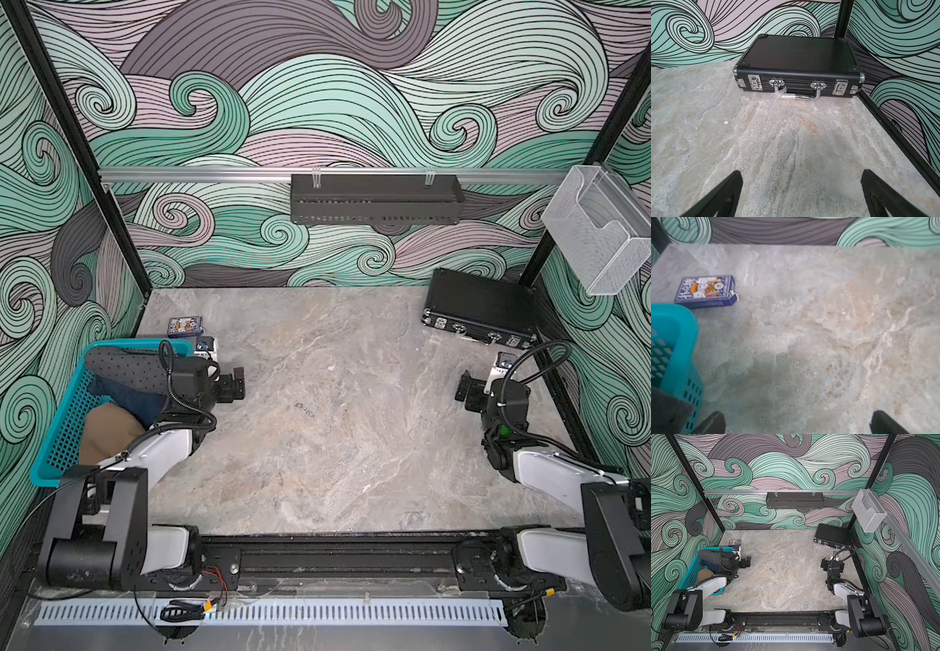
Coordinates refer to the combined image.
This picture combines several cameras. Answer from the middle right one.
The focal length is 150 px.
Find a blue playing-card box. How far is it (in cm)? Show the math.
Position in the image: (706, 289)
Edge pixels: (676, 293), (734, 290)
Apparent size = sqrt((734 - 676)^2 + (293 - 290)^2) = 58 px
Real size ≈ 9.9 cm
Depth = focal length * real size / apparent size = 150 * 9.9 / 58 = 25.6 cm
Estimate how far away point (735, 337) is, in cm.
23.9
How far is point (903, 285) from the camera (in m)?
0.32
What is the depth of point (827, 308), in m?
0.28
